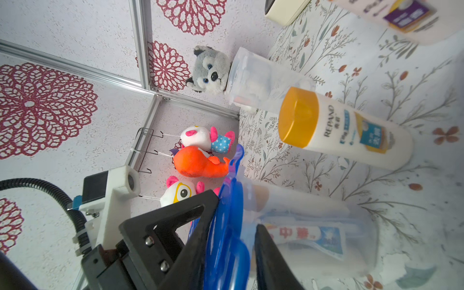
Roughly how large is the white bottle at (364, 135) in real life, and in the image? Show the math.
Physical span ≈ 12.0 cm
Opposite edges: (280, 112), (412, 149)
Span in the image = √((412 − 280)² + (149 − 112)²) = 137 px
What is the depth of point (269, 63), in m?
0.26
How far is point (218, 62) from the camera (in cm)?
41.8
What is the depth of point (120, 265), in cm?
12.8
